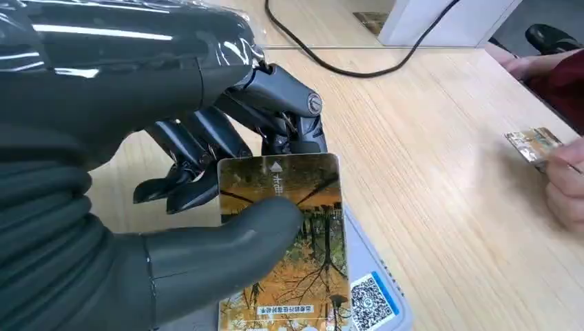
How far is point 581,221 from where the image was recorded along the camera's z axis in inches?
8.94
